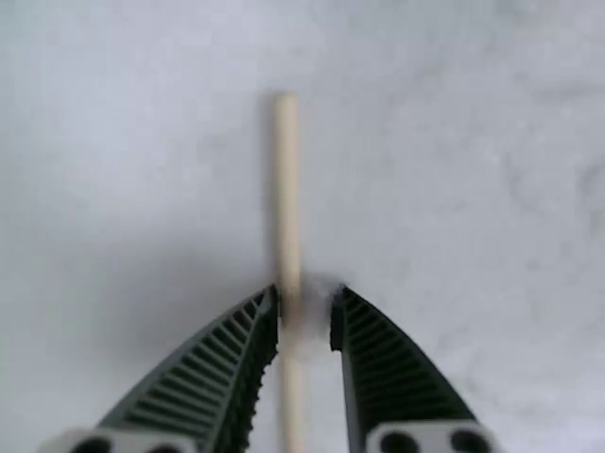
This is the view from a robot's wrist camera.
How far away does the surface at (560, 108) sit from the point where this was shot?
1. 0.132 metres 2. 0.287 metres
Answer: 1.
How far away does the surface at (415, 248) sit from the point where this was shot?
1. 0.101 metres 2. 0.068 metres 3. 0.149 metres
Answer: 3.
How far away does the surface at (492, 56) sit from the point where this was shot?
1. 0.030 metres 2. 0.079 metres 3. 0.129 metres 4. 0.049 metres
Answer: 3.
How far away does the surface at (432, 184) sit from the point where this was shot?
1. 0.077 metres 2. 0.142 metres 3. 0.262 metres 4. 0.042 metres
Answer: 2.
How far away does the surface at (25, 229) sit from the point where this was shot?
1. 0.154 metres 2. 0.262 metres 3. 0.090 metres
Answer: 1.
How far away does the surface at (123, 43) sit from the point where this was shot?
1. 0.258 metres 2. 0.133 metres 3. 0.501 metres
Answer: 2.
